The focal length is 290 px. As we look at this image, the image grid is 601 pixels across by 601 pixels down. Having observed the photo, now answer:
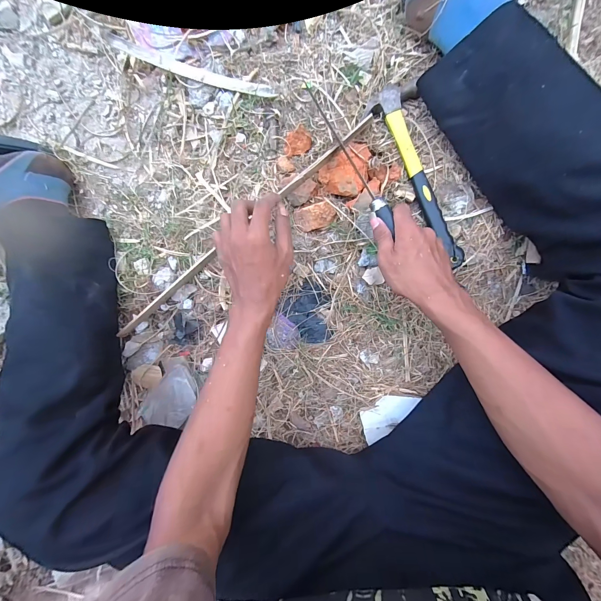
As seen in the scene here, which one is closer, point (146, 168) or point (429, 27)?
point (429, 27)

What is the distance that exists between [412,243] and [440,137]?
0.630 feet

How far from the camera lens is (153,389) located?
495 millimetres

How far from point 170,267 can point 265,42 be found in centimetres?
37.8

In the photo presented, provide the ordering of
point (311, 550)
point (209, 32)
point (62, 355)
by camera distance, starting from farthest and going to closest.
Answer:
point (209, 32) > point (62, 355) > point (311, 550)

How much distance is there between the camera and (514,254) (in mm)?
394

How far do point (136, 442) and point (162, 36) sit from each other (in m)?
0.594

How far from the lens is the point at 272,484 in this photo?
0.361 m

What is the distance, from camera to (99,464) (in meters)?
0.318

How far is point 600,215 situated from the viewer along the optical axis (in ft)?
0.914

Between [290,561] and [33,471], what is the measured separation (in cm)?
28.6

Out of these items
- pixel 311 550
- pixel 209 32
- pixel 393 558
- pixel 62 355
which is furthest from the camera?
pixel 209 32

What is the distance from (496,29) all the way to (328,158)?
23.1 cm

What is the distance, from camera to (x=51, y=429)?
1.047 ft

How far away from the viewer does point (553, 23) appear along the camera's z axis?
1.261 ft

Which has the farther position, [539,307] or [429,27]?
[429,27]

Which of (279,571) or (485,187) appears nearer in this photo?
(279,571)

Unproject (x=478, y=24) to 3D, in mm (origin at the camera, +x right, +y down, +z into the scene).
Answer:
(213, -329, 345)

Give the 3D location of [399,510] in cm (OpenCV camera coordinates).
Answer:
(10.8, 22.7, 31.2)

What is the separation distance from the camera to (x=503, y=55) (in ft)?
1.070

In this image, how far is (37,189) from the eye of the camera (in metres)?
0.417

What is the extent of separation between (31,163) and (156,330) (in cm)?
30.2

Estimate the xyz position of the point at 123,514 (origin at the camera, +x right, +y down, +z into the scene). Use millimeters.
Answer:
(-196, 238, 320)
